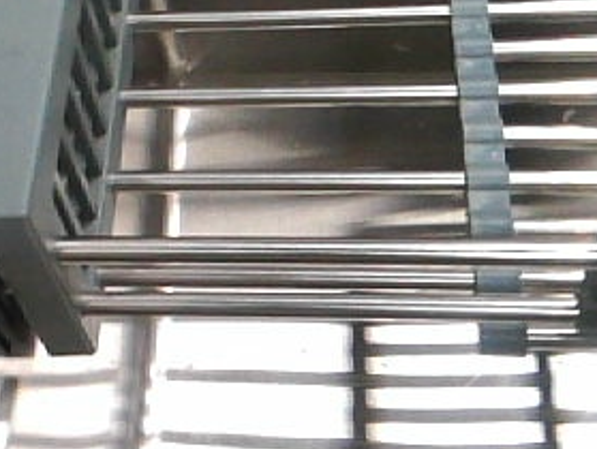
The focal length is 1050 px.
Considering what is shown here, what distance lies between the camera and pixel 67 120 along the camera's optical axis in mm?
270

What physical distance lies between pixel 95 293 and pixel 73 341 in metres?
0.02

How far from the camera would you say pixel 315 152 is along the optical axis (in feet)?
1.71

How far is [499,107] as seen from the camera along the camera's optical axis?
1.033 ft

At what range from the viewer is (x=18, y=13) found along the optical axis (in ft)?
0.86

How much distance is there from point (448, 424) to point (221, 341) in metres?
0.11

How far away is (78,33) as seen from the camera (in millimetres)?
275

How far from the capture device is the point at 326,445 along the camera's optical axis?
1.476 feet

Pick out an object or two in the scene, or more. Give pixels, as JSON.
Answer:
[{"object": "drying rack", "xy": [399, 90]}]

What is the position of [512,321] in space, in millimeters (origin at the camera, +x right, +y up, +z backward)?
(56, -26, -290)

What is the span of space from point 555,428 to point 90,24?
0.26 meters

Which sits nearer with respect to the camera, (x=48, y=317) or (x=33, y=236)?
(x=33, y=236)

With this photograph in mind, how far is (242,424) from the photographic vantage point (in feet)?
1.51

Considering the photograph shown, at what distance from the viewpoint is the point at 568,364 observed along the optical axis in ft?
1.50

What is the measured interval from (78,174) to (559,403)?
0.810ft

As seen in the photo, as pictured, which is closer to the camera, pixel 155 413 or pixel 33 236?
pixel 33 236

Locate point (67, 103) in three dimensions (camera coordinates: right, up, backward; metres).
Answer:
(-0.060, 0.031, -0.267)

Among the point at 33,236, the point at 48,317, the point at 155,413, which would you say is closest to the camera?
the point at 33,236
